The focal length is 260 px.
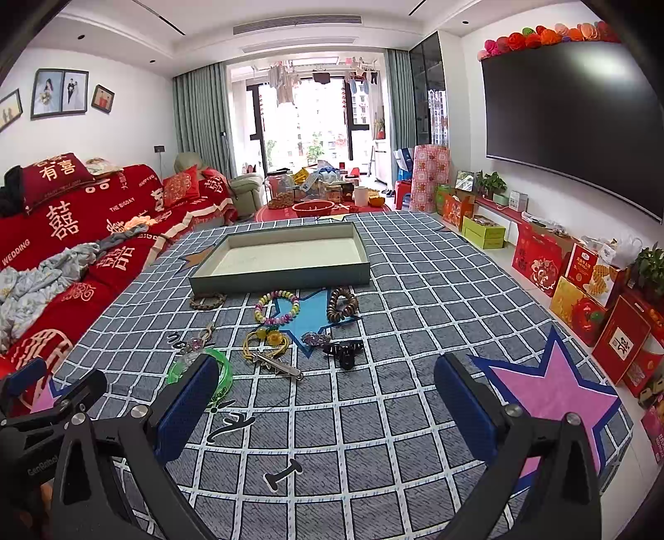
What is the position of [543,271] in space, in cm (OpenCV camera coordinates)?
(136.8, -8.0, 116.2)

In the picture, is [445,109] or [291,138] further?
[291,138]

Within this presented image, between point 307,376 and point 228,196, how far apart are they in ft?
8.205

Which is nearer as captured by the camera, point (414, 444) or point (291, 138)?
point (414, 444)

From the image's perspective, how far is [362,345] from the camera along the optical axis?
270 mm

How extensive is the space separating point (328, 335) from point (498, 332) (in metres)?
0.212

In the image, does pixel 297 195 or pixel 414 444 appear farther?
pixel 297 195

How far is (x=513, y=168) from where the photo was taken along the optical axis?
1.671 m

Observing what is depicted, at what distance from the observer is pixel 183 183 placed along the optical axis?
2.008 meters

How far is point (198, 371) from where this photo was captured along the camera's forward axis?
0.087 metres

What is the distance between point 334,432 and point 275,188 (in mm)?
1611

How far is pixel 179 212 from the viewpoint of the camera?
5.211 feet

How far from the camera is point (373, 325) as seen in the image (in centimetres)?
30.2

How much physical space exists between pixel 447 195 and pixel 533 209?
955 millimetres

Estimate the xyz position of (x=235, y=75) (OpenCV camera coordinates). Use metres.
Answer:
(-1.473, -3.392, 2.939)

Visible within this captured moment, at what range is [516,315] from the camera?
0.279 metres

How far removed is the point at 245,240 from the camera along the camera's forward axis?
0.556 metres
